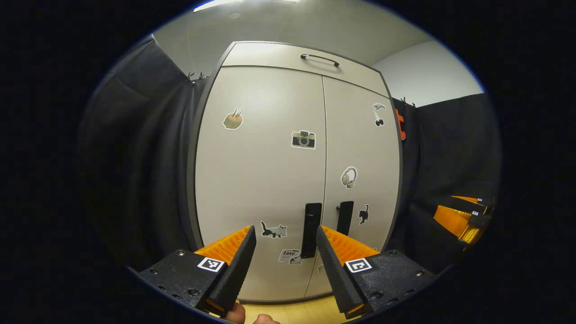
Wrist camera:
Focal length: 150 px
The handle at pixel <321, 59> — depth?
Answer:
It's 289 millimeters away.
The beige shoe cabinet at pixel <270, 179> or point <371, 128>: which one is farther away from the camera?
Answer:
Point <371, 128> is more distant.
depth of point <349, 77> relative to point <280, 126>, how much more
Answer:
Estimated 54 millimeters.
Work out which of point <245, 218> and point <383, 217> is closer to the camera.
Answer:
Point <245, 218> is in front.
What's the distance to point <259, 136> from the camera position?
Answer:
Its depth is about 237 millimeters.
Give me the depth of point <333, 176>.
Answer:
Depth: 252 millimeters.
